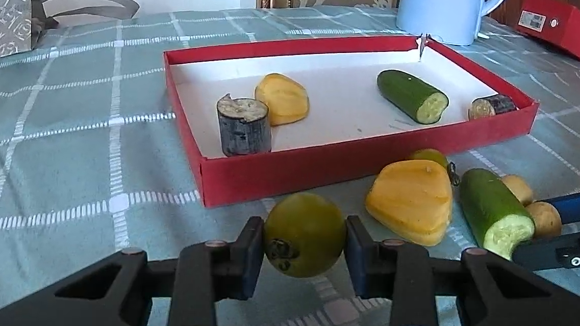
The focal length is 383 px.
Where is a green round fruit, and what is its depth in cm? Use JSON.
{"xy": [304, 234], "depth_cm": 13.0}
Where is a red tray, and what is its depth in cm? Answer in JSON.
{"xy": [359, 159], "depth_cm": 23.8}
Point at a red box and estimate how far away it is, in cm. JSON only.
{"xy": [573, 38], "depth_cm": 64.7}
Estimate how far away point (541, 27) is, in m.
0.715
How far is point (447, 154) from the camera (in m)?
0.283
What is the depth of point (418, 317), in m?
0.066
